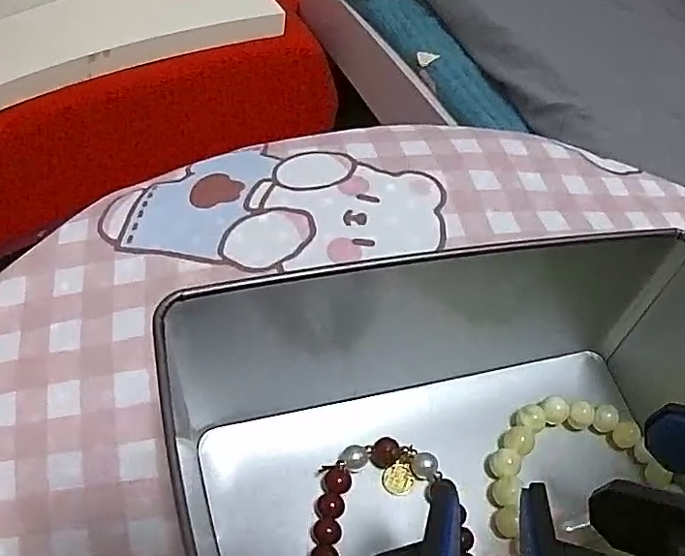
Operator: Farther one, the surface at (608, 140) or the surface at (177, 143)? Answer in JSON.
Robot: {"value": "surface at (177, 143)"}
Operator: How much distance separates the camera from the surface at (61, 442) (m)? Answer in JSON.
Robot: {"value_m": 0.167}
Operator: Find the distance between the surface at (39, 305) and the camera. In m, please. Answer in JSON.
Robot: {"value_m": 0.197}
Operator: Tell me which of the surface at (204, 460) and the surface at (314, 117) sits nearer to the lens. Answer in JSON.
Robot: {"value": "surface at (204, 460)"}
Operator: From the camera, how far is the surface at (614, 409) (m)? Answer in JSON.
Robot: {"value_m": 0.176}
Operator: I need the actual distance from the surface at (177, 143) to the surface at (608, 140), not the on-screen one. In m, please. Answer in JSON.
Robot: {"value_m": 0.719}
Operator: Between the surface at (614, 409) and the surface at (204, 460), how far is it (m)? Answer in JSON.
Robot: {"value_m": 0.129}
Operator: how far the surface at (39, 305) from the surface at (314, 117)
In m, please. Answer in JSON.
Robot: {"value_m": 0.996}
